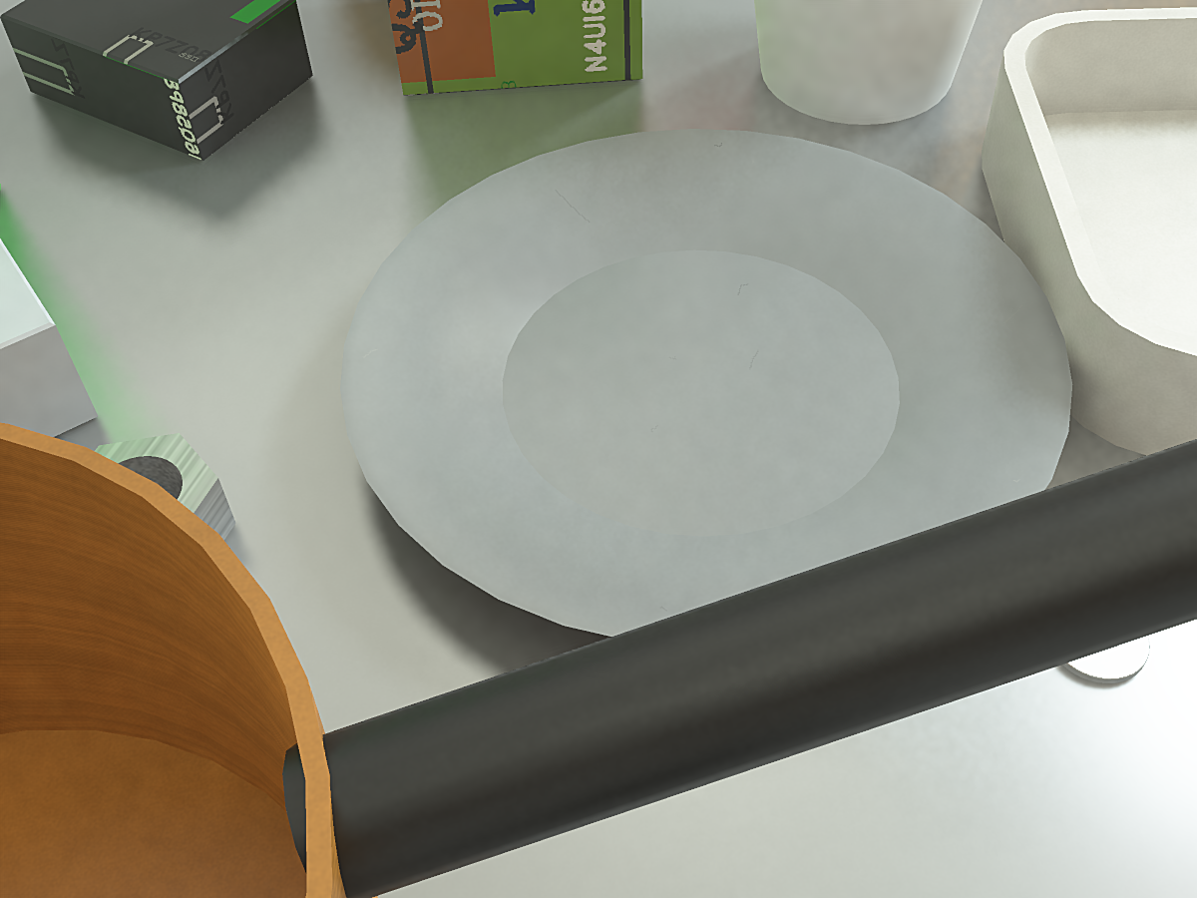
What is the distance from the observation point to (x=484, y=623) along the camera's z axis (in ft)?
0.96

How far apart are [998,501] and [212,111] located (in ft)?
0.86

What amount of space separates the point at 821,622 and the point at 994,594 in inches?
0.84

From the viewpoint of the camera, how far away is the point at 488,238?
360 mm

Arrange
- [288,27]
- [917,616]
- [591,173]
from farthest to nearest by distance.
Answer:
1. [288,27]
2. [591,173]
3. [917,616]

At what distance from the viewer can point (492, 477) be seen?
309 millimetres

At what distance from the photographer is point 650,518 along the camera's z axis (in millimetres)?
306

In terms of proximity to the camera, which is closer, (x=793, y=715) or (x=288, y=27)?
(x=793, y=715)

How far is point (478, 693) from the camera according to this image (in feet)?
0.56

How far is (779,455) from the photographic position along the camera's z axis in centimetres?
31.8

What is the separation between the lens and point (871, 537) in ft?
0.96

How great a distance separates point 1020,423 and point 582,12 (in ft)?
0.64

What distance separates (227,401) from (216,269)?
0.175 feet

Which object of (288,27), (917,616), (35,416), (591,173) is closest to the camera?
(917,616)

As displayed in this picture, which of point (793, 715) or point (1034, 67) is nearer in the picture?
point (793, 715)

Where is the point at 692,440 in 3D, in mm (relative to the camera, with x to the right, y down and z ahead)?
(23, -2, 322)

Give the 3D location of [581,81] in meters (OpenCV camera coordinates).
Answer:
(-0.006, -0.119, 0.429)

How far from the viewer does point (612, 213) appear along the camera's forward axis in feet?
1.22

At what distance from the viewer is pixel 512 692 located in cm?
16.8

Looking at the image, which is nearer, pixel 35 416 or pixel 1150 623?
pixel 1150 623

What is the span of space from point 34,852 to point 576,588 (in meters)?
0.12

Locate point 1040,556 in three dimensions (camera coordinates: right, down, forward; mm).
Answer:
(55, 13, 163)

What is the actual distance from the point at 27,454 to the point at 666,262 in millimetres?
199
